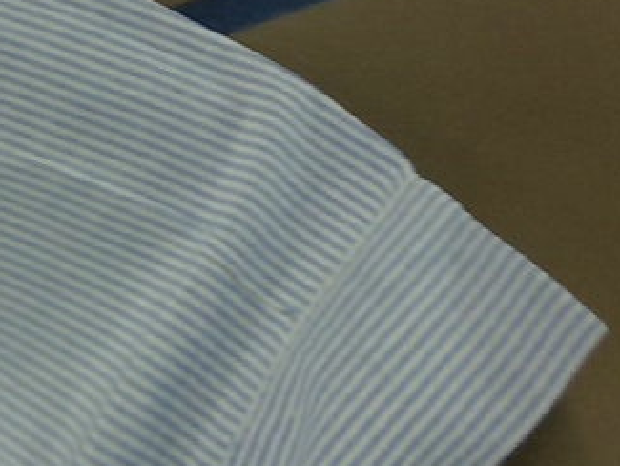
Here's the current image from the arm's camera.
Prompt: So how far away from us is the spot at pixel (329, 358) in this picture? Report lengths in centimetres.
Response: Looks like 17.5 centimetres.

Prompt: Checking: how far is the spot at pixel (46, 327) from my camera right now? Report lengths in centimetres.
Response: About 19.0 centimetres from the camera.

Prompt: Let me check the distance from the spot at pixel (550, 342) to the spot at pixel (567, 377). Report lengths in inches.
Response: Just about 0.3 inches.

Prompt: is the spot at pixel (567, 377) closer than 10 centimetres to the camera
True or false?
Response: False

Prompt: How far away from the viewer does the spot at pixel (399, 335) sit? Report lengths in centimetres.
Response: 17.2 centimetres.

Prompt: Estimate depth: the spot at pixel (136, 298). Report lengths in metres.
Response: That's 0.188 metres.

